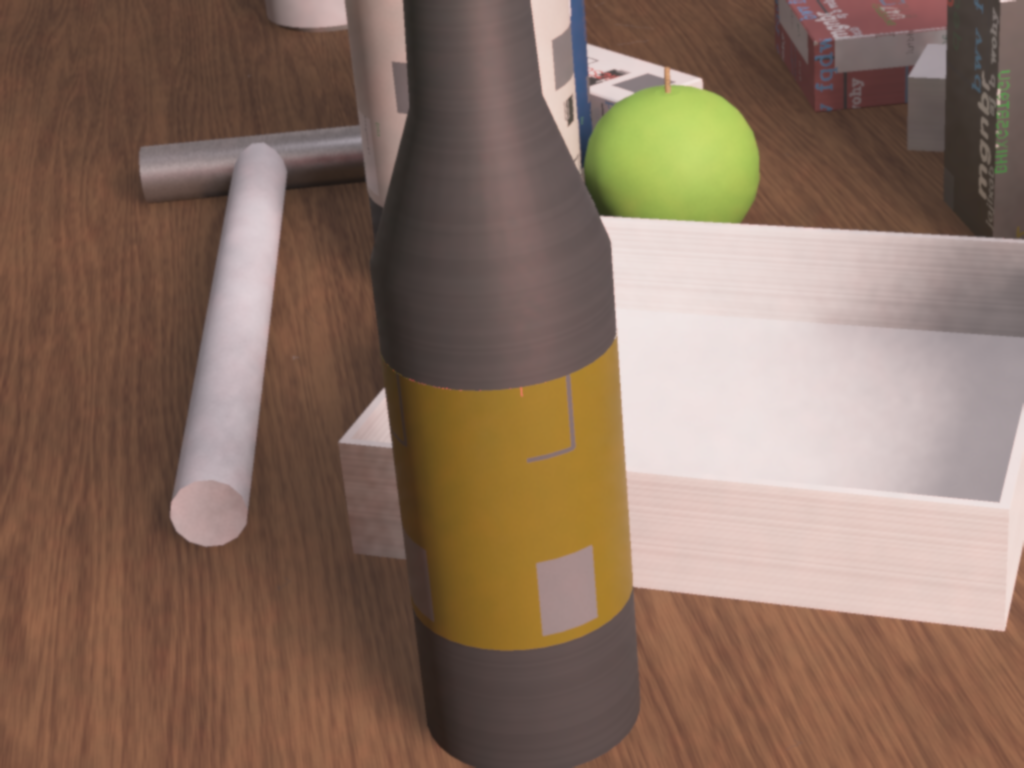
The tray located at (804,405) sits 0.681 m from the camera.
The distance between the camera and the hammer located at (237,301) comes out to 0.746 m.
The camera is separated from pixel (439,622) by 0.505 m.
